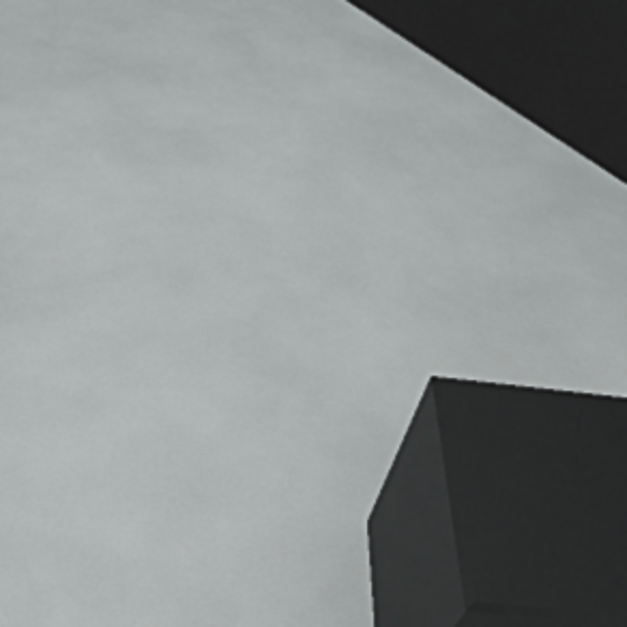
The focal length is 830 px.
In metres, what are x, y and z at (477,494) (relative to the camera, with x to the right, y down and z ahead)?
(0.035, 0.039, 0.175)

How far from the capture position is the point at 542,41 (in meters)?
0.609

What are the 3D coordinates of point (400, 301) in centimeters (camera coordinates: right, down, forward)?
(3.3, -0.4, 32.2)

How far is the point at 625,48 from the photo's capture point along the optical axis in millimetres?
568

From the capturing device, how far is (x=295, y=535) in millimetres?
238

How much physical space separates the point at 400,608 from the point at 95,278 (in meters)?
0.167

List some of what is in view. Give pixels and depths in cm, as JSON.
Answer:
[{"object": "block", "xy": [617, 572], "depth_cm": 16.8}]

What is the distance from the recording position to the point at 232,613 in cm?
21.6

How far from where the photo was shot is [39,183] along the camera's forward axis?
1.097ft

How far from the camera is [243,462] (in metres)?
0.254

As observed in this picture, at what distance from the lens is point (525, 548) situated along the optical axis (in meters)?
0.168

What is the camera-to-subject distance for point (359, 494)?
9.96 inches
